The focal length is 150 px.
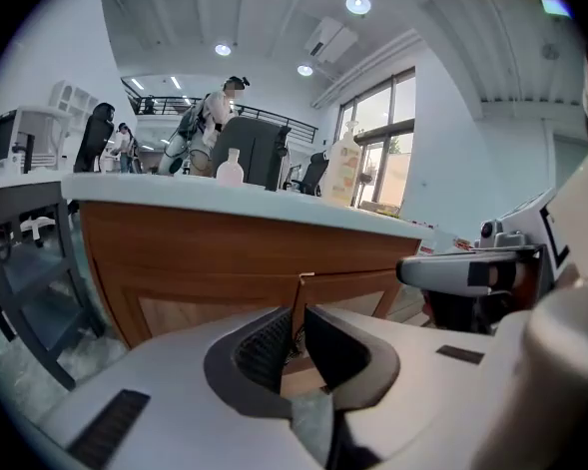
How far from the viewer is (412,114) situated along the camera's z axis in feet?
7.218

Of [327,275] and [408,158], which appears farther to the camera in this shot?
[408,158]

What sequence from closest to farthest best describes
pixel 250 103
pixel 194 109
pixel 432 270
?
pixel 432 270 < pixel 194 109 < pixel 250 103

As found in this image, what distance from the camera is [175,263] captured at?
0.134m

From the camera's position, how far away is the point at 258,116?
16.031 ft

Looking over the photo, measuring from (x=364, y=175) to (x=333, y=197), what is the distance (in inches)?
96.04

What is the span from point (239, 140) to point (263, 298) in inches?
30.60

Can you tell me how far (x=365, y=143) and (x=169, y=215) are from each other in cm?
480.9

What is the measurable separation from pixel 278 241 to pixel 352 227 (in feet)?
0.299

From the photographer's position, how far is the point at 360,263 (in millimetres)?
227

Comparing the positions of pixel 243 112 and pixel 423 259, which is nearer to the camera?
pixel 423 259

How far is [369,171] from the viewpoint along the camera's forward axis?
3.518 m

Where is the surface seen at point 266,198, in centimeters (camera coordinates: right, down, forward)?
(-2.5, -3.3, 13.3)

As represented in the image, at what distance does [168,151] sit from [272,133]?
1065 mm

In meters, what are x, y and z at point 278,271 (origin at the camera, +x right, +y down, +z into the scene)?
(-0.019, 0.045, 0.179)

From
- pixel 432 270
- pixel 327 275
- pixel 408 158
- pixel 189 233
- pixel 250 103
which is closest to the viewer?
pixel 432 270

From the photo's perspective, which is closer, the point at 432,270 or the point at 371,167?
the point at 432,270

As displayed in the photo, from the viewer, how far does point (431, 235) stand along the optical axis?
10.18 inches

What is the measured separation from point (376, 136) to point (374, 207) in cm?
207.6

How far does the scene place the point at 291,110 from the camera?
5035mm

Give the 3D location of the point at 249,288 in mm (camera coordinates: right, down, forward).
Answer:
(-53, 64, 171)

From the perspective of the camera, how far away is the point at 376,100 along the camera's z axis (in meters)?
3.101

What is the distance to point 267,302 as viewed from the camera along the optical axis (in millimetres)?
186
